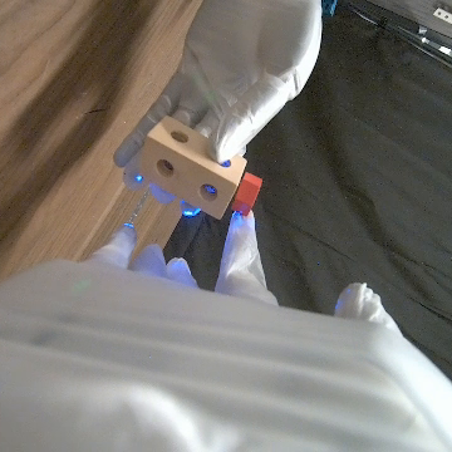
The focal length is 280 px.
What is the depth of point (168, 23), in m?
0.311
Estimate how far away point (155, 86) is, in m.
0.342
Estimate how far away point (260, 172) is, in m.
0.777
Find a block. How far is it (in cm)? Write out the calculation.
Pixel: (168, 146)
Edge pixels: (145, 142), (235, 189)
Span in pixels = sqrt((235 - 145)**2 + (189 - 142)**2) = 102 px
Real span ~ 6.8 cm
Depth = focal length * real span / span in pixels = 280 * 6.8 / 102 = 18.7 cm
